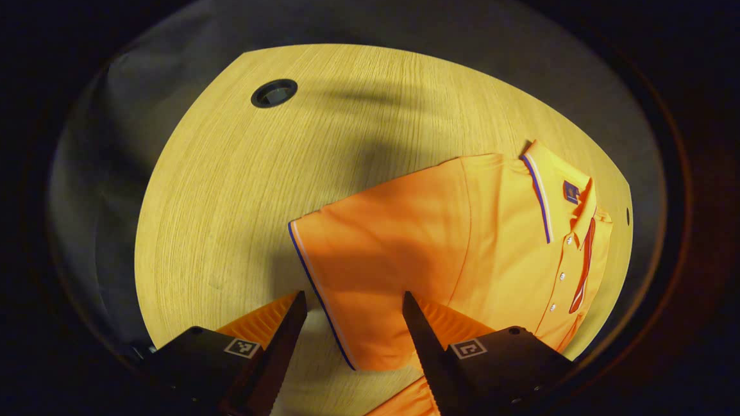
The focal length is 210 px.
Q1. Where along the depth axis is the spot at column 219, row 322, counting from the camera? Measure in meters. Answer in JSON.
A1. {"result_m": 0.115}

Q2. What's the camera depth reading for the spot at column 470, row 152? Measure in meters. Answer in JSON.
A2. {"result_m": 0.176}

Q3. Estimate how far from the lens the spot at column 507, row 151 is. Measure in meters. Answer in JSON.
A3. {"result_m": 0.185}

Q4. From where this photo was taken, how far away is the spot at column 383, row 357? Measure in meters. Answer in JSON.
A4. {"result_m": 0.124}

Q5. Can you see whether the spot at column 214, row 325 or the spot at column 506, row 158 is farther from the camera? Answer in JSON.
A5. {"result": "spot at column 506, row 158"}

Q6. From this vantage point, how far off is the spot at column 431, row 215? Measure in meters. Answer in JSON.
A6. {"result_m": 0.154}

